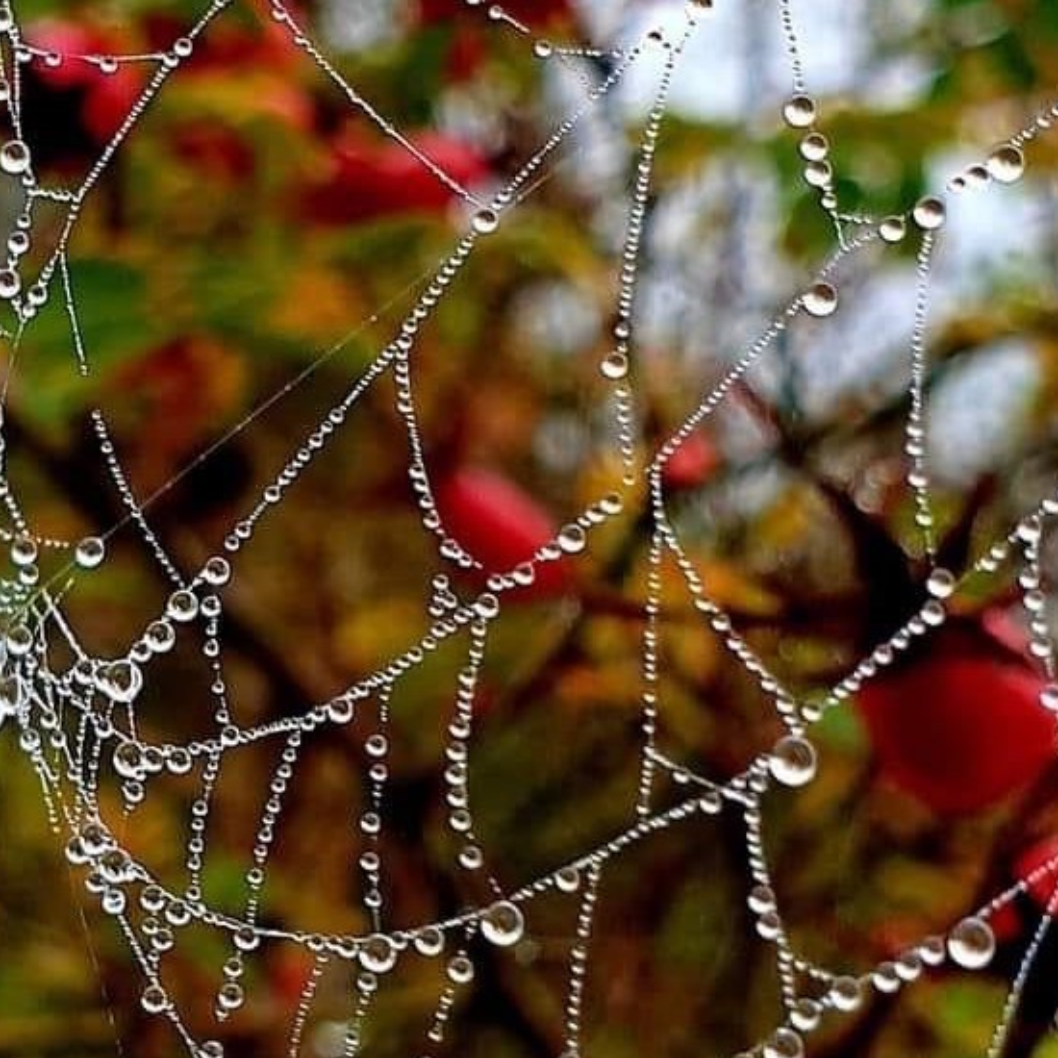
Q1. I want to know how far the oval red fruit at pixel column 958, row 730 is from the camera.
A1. It's about 233 millimeters away.

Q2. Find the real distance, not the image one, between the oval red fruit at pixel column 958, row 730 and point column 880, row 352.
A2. About 69 millimeters.

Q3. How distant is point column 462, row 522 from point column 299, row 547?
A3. roughly 79 millimeters

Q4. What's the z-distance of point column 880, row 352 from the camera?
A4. About 291 millimeters.

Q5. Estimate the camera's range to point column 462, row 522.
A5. Roughly 273 millimeters.

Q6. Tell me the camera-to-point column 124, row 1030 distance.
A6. The camera is 306 millimeters from point column 124, row 1030.

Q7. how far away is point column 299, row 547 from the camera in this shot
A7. Somewhere near 351 millimeters.

